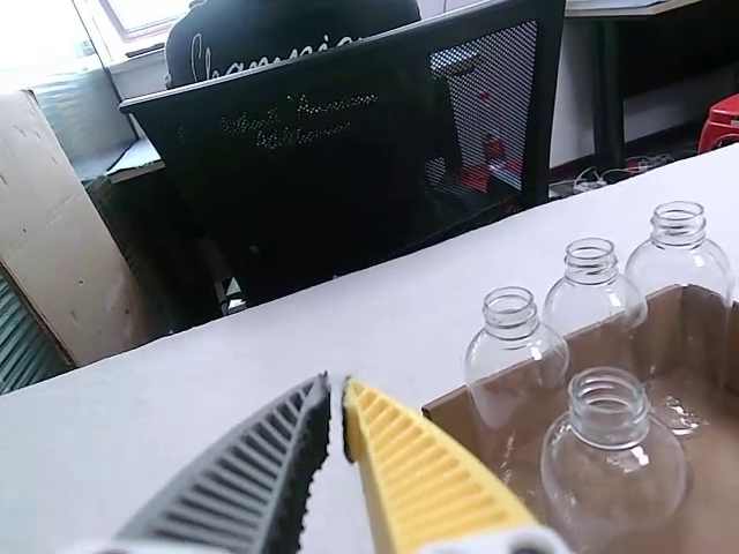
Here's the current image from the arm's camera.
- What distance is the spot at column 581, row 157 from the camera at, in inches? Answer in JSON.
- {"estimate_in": 100.7}
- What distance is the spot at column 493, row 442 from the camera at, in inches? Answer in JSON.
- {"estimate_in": 10.9}
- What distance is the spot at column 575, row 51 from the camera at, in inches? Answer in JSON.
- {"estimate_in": 91.0}
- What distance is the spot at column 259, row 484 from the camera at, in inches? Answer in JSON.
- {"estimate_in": 3.7}
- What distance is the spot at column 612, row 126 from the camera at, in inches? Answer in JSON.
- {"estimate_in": 93.1}
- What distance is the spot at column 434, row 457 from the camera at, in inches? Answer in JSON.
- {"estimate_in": 4.1}
